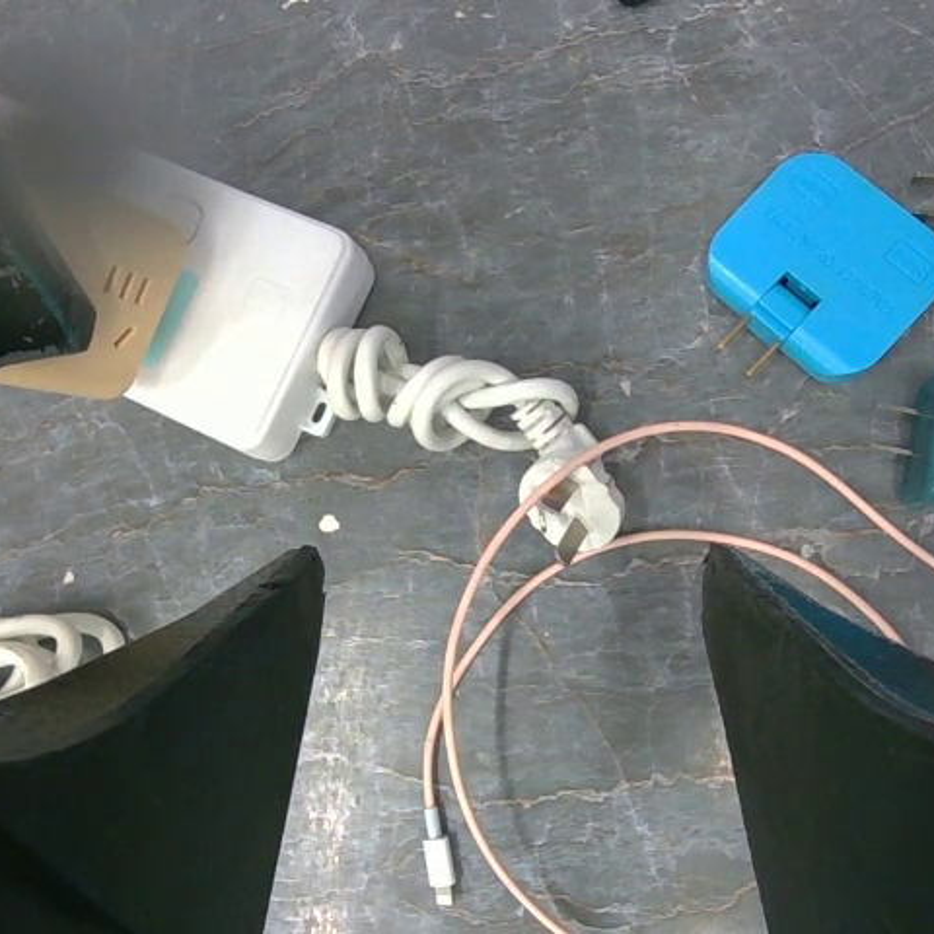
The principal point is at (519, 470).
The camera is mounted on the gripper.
Could you estimate the x, y, z coordinates of the blue adapter relative to the camera? I'd like them in cm, and the axes are x right, y down, z forward.
(9.7, -6.5, 26.2)

